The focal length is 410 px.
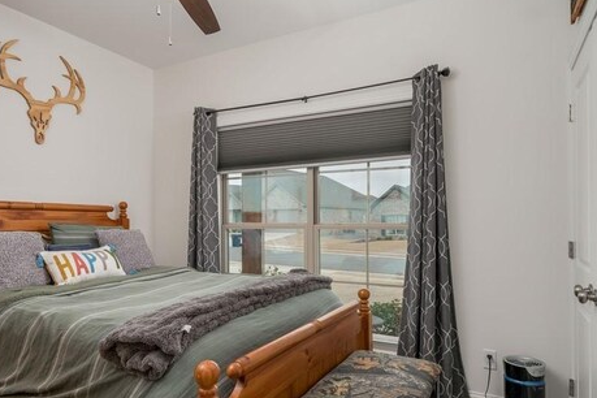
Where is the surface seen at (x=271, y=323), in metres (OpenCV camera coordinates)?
(-0.12, 0.52, 1.70)

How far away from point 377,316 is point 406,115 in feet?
4.89

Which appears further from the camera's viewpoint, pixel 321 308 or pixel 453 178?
pixel 453 178

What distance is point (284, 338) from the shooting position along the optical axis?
148 cm

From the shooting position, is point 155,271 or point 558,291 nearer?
point 558,291

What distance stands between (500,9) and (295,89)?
4.71 ft

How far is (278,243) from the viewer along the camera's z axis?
3520 millimetres

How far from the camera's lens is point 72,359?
148cm

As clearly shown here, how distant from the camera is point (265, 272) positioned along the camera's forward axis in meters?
3.59

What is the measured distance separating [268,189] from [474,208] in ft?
5.42

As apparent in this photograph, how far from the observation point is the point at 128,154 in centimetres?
375

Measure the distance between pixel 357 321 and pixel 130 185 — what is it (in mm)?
2533

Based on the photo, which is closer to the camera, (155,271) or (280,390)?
(280,390)

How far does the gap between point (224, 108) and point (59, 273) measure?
189 centimetres

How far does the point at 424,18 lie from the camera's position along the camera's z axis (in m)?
2.89

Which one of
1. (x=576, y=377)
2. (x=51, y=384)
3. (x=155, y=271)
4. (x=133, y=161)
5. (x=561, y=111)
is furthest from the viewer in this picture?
(x=133, y=161)

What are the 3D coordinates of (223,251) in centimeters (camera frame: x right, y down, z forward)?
(-69, 48, 370)

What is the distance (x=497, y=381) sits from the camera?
8.29 ft

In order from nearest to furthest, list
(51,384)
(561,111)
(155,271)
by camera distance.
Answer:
(51,384) → (561,111) → (155,271)

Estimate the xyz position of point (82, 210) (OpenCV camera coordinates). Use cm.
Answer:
(-173, 9, 322)

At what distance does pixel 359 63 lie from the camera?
308 cm

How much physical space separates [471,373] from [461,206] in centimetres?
105

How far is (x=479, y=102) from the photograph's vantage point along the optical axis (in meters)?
2.69
